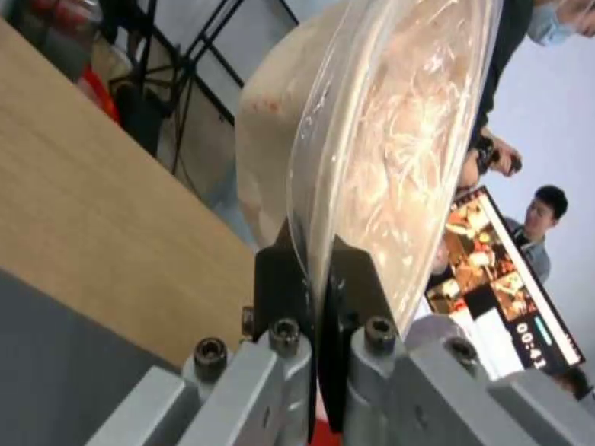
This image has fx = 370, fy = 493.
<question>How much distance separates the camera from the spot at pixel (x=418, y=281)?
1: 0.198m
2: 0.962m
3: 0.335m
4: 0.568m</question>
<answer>1</answer>
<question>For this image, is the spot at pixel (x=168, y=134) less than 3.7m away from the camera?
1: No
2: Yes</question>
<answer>2</answer>
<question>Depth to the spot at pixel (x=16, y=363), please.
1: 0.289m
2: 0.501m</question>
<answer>1</answer>
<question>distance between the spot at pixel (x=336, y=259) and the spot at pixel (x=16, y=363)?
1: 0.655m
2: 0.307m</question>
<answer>2</answer>
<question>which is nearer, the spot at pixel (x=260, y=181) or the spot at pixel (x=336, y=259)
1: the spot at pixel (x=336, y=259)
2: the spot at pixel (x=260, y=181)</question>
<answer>1</answer>
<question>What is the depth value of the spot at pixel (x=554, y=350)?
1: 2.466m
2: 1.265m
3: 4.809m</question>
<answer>2</answer>
